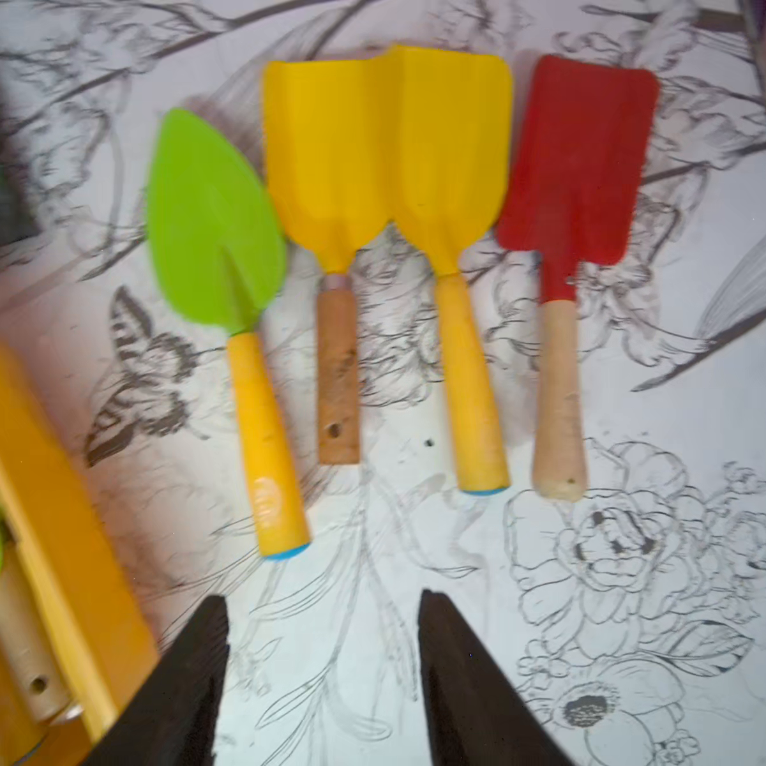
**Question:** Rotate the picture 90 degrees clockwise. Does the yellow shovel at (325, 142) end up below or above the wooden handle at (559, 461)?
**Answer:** above

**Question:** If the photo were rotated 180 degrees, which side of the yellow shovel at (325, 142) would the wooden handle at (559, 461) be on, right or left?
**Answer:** left

